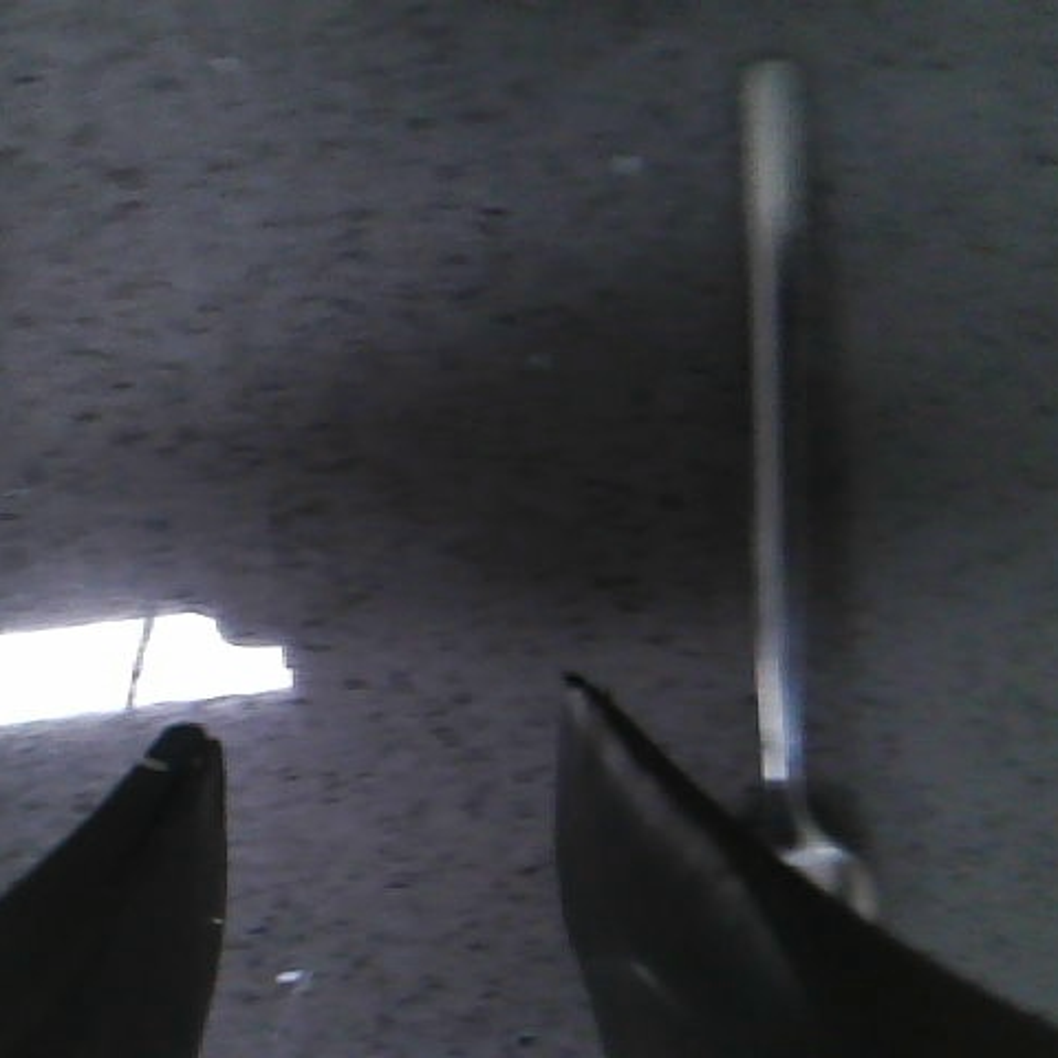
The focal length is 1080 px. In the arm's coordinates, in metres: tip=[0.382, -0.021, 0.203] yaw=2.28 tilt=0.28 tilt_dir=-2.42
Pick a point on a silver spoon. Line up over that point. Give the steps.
Silver spoon: at (779, 532)
Spot straight below the gripper: (400, 631)
Error right in the picture ≈ 0.072 m
Error up in the picture ≈ 0.017 m
Picture right, in the arm's axes = (cos(yaw), sin(yaw)) = (cos(2.28), sin(2.28)) = (-0.651, 0.759)
Picture up, in the arm's axes = (-sin(yaw), cos(yaw)) = (-0.759, -0.651)
Move = error right · picture right + error up · picture up = 0.072 · (-0.651, 0.759) + 0.017 · (-0.759, -0.651) = (-0.060, 0.044) m
Target = tip + move = (0.382, -0.021) + (-0.060, 0.044) = (0.322, 0.023) m
Length of the move = √((-0.060)² + 0.044²) = 0.074 m
Already lined up (within 0.02 m)? 0.074 ≥ 0.02, so no
